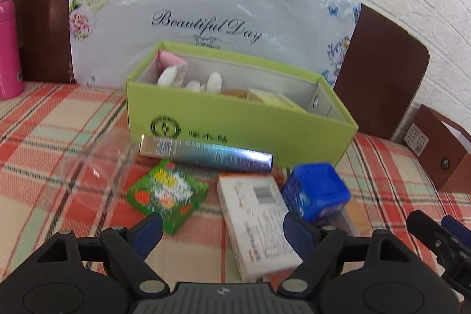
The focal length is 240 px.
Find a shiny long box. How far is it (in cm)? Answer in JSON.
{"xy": [206, 153], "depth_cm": 25.0}
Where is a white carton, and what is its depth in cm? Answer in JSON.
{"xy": [259, 223], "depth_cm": 21.5}
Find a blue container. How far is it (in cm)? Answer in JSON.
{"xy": [316, 191], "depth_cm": 21.6}
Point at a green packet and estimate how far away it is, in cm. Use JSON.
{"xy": [167, 195], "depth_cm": 22.3}
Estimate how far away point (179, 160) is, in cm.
25.2
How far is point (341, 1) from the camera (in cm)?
29.0
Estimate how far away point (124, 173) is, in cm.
25.2
